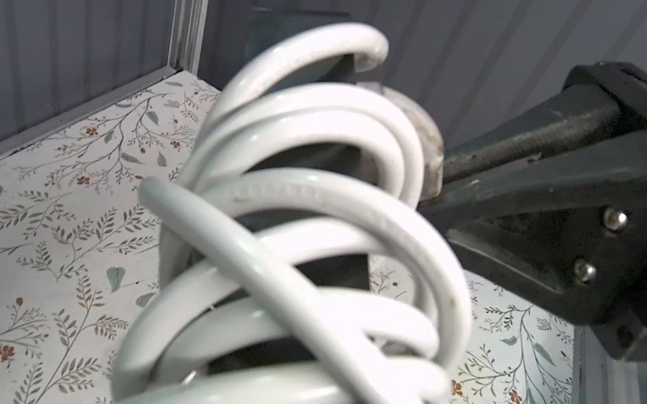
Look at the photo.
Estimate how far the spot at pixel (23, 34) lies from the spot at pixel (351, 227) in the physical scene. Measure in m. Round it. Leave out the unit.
0.60
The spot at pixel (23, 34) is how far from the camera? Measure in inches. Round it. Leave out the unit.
21
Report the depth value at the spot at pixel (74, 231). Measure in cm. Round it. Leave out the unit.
48
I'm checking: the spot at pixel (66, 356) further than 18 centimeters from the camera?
yes
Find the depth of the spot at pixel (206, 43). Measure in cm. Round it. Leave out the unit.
80
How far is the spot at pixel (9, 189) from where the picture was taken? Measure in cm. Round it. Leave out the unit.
49
